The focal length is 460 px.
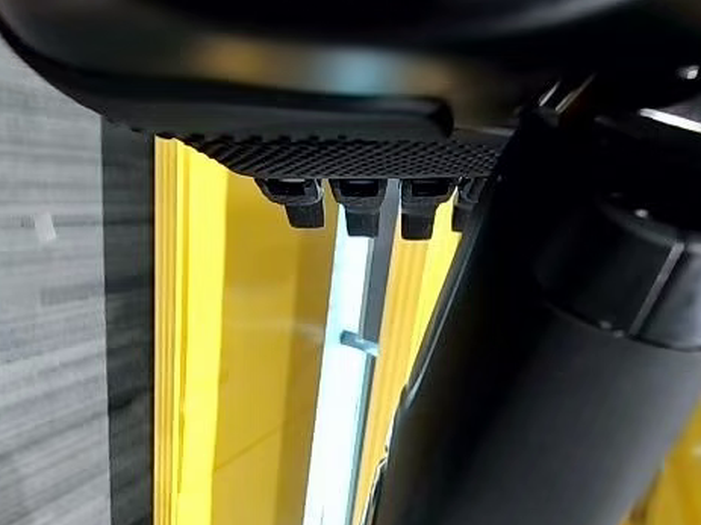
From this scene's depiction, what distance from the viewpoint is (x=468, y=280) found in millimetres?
68

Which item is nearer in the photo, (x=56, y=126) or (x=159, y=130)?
(x=159, y=130)

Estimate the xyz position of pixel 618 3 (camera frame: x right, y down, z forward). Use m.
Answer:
(0.027, -0.026, 0.044)

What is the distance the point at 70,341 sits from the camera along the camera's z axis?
883 millimetres

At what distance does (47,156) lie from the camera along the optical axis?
2.566 ft

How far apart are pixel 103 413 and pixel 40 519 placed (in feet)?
0.680

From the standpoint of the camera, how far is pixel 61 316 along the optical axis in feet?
2.816

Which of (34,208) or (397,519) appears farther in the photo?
(34,208)

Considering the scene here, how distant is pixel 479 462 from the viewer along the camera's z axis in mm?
69

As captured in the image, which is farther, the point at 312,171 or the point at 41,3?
the point at 312,171

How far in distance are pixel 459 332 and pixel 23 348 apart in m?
0.943

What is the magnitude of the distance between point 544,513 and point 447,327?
1.25 inches

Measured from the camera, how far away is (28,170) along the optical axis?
762 mm

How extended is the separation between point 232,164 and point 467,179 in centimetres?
6.0

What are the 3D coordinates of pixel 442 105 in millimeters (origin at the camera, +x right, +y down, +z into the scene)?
(12, -21, 61)

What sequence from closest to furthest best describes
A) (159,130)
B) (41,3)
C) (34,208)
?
(41,3)
(159,130)
(34,208)

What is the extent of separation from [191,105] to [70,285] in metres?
0.925

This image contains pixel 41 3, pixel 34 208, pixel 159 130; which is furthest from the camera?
pixel 34 208

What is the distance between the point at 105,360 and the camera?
952 mm

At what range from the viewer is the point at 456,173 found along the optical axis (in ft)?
0.314

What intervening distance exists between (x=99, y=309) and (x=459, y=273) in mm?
981

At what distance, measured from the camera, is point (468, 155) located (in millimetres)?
85

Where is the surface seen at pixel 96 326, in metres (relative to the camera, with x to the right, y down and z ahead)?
(-0.479, 0.123, 0.919)
